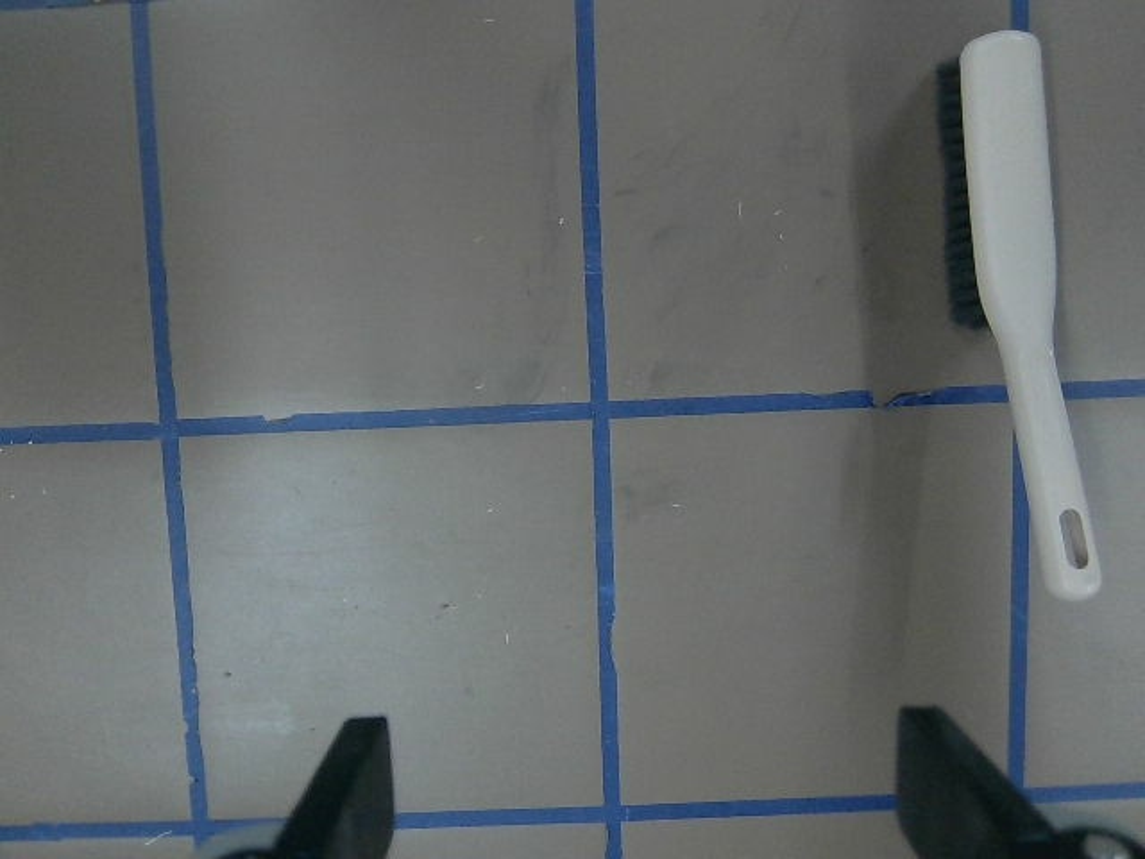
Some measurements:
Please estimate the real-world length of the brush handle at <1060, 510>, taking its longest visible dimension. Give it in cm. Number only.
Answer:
12.4
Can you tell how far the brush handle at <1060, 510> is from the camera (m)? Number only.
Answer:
0.394
